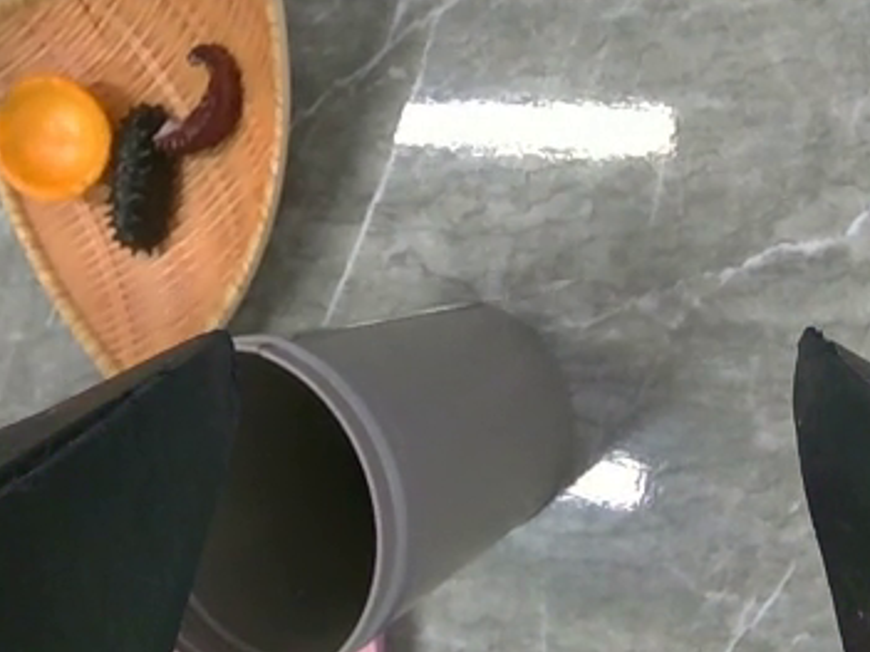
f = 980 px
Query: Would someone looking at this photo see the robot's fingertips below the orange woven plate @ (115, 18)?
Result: yes
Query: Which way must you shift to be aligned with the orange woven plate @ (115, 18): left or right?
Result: left
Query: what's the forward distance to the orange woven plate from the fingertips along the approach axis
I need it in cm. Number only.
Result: 30.9
